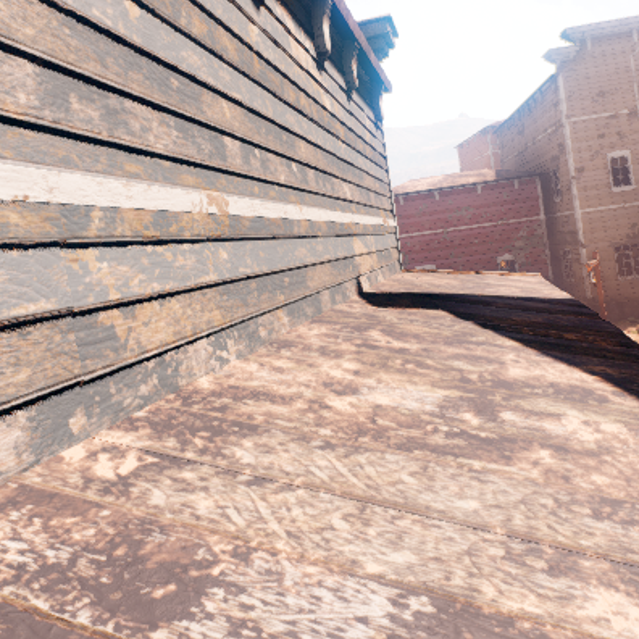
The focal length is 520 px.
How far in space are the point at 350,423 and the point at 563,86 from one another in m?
24.5

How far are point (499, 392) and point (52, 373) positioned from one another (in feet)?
6.14

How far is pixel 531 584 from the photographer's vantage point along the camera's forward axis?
1.16 m

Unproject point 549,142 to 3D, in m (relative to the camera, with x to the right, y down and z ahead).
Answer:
(11.05, -8.57, 23.74)

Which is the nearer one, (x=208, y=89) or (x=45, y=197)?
(x=45, y=197)

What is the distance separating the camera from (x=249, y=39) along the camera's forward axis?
3.04m

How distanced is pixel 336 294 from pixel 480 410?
7.93ft

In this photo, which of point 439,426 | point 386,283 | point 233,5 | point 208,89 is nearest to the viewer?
point 439,426

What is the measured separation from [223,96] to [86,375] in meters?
1.73

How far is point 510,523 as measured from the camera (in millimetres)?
1378

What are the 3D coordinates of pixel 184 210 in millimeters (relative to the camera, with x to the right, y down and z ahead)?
(-587, -486, 2211)

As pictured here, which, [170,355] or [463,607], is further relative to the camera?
[170,355]

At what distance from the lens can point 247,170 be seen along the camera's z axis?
2.88 m

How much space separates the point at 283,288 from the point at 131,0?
1.80 meters

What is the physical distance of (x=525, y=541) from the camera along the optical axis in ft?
4.29

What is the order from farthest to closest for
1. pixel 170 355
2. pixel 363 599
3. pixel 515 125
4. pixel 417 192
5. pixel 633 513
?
pixel 515 125
pixel 417 192
pixel 170 355
pixel 633 513
pixel 363 599

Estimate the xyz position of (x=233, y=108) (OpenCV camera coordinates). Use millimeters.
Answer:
(-487, -1198, 2781)

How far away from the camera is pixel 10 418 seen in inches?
55.1

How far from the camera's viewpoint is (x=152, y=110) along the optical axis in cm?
205

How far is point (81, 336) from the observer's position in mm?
1637

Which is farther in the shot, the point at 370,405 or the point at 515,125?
the point at 515,125

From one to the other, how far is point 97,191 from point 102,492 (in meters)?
0.95

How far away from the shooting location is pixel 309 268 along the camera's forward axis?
3832 mm
